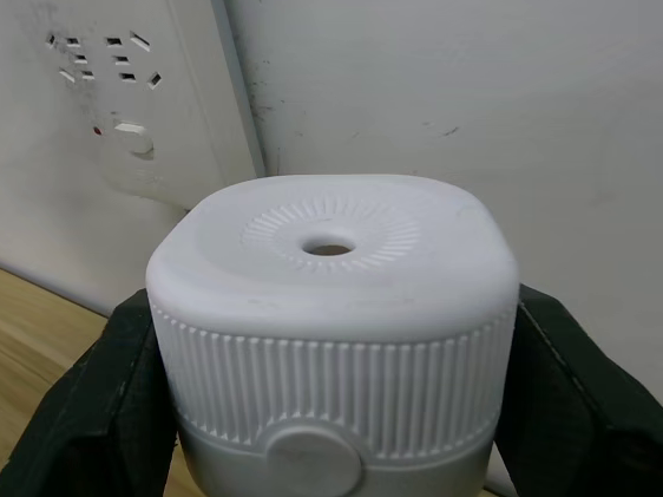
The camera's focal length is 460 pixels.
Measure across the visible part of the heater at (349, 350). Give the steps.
Actual size ≈ 5.0 cm
Endpoints: (161, 350), (510, 350)
Apparent size = 510 - 161 = 349 px
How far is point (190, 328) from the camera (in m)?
0.062
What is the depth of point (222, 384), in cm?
6.3
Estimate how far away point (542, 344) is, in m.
0.068
